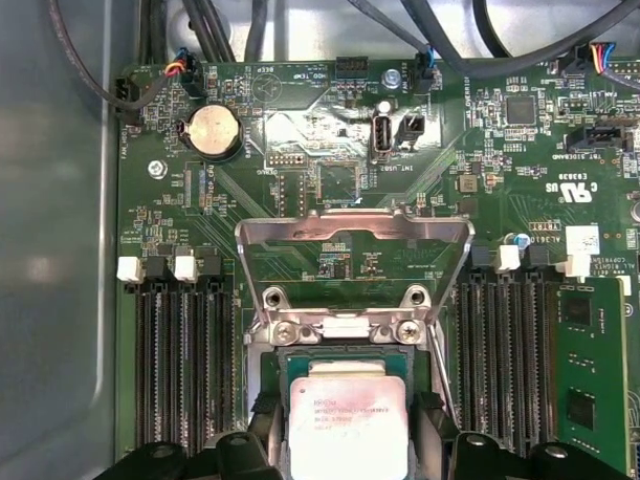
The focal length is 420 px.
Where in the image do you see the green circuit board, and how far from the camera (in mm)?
(482, 199), 164 mm

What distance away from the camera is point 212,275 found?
5.81 inches

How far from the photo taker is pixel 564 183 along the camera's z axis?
0.538 feet

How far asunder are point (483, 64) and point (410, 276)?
86 millimetres

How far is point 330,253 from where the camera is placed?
0.16 m

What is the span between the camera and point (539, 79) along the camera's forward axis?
0.549 feet

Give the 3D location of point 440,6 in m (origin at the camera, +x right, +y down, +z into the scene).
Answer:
(0.054, -0.104, 0.184)

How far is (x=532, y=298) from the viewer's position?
15.6 centimetres

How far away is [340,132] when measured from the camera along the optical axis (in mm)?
167

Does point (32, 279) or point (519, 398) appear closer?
point (32, 279)

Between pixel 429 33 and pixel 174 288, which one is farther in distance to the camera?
pixel 174 288

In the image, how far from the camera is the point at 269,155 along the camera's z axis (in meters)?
0.17

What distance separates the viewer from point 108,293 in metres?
0.16

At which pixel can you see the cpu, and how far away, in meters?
(348, 430), 0.152 meters

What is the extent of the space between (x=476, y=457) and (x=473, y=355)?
65 millimetres

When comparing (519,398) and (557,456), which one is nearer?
(557,456)

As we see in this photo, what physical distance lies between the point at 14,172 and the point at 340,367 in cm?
12.0

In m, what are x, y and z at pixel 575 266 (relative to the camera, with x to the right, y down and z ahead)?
(0.088, 0.009, 0.141)

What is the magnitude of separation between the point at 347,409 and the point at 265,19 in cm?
16.9
